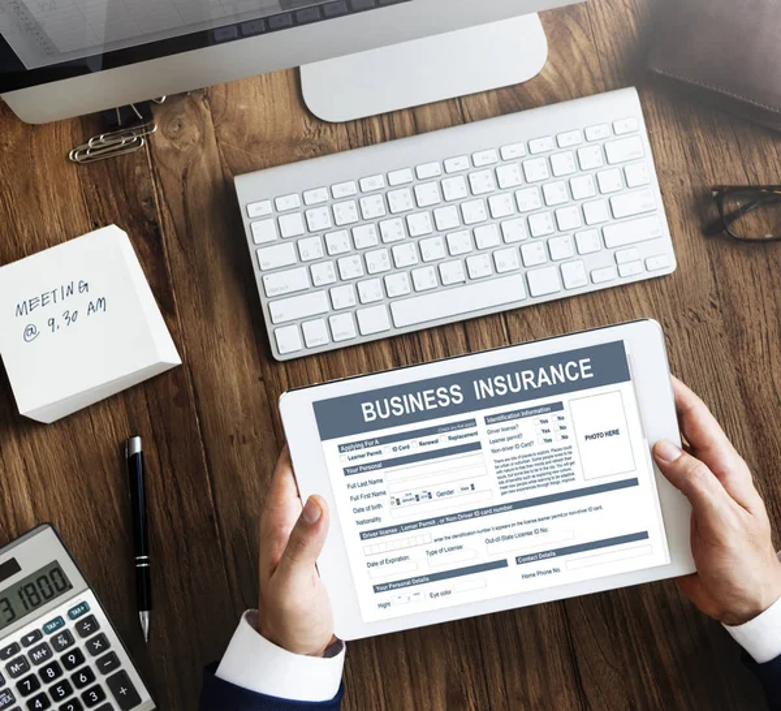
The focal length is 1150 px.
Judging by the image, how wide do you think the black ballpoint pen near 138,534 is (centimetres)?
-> 0.9 cm
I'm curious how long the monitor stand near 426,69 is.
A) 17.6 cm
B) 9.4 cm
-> A) 17.6 cm
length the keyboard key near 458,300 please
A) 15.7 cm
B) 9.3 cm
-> B) 9.3 cm
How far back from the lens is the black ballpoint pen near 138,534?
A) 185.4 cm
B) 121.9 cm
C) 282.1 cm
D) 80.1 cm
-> D) 80.1 cm
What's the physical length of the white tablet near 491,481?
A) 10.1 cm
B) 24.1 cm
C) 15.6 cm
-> B) 24.1 cm
